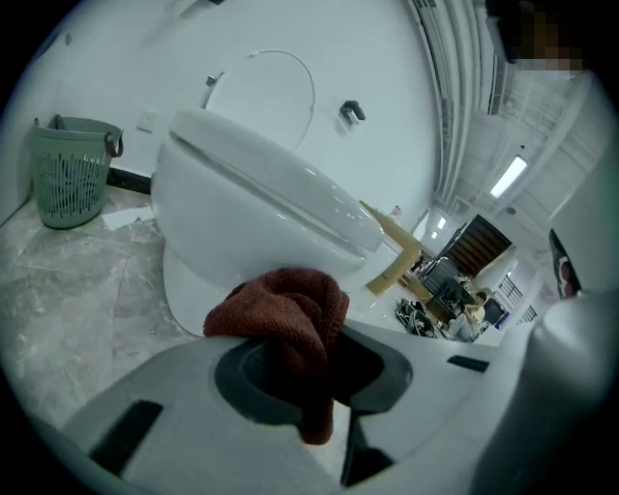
1. The spot at (394, 237): less than 2 metres from camera? Answer yes or no.
yes
2. the camera and the spot at (392, 248) less than 0.5 metres apart? Answer yes or no.
no
3. Judging from the image, how far is the spot at (409, 125) from the spot at (432, 254)?
4.7 metres
